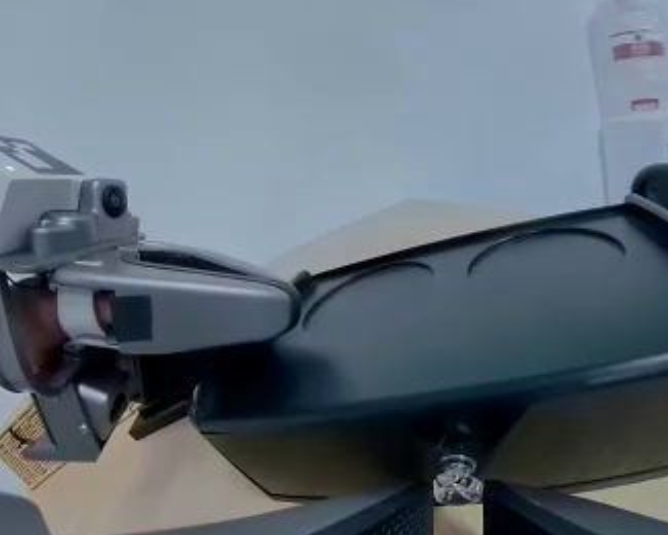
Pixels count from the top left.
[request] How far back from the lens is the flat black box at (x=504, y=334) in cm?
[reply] roughly 10.2 centimeters
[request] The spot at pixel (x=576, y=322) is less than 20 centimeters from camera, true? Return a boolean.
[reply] true
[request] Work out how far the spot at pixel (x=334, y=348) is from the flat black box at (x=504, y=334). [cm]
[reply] roughly 7.8 centimeters
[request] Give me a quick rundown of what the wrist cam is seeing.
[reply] A large dark tray-like object with two curved ridges on its surface fills the middle and right of the view, with a grey gripper-like device touching its left end. Light tan surfaces are visible behind and below it, against a plain pale blue-grey background. A whitish bottle is partly visible at the upper right.
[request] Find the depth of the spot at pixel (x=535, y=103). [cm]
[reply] roughly 88.0 centimeters
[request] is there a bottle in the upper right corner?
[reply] Yes, a whitish bottle with red on its label is partly in view there.
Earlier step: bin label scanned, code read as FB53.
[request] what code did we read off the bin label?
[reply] FB53
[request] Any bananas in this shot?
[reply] No, there are no bananas in view.
